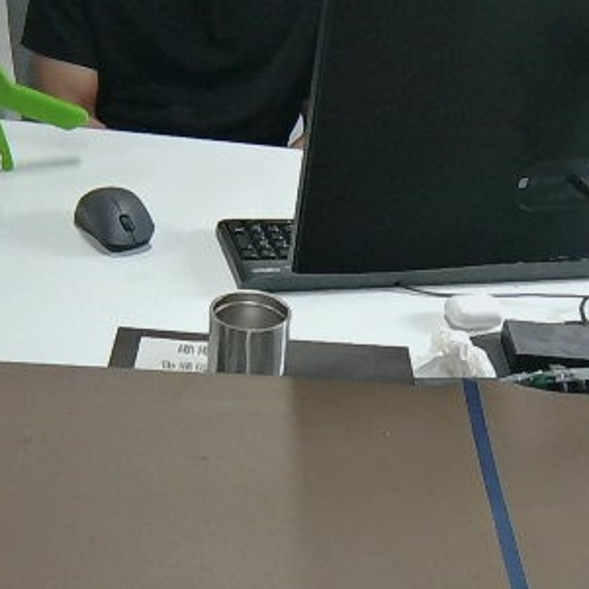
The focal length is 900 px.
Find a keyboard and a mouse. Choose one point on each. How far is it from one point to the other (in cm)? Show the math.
Keyboard: pixel (255, 245), depth ≈ 94.2 cm
Mouse: pixel (112, 212), depth ≈ 93.3 cm
Difference in the image plane ≈ 14.9 cm
Depth difference = 94.2 − 93.3 = 0.9 cm
Distance = √(difference in the image plane² + depth difference²) = √(14.9² + 0.9²) = 14.9 cm
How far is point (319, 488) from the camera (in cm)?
52.6
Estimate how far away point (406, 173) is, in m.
0.636
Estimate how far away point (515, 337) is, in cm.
84.5
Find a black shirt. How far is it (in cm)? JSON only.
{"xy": [198, 36], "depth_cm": 130.0}
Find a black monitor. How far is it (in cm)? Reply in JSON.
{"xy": [486, 63], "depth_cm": 60.6}
